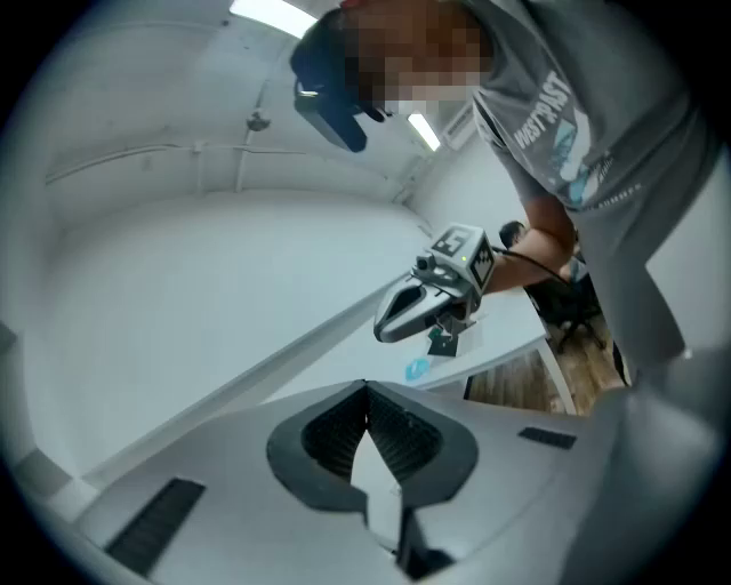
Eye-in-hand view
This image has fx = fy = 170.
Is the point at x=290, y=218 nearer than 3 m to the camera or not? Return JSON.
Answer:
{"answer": true}
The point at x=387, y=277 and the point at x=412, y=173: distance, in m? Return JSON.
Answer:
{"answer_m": 2.729}
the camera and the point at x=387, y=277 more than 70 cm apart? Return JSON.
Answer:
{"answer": true}
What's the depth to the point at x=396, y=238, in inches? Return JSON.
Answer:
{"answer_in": 86.2}
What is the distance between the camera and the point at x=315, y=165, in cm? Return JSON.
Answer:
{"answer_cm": 176.9}
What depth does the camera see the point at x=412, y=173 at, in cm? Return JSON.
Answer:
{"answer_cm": 298.4}
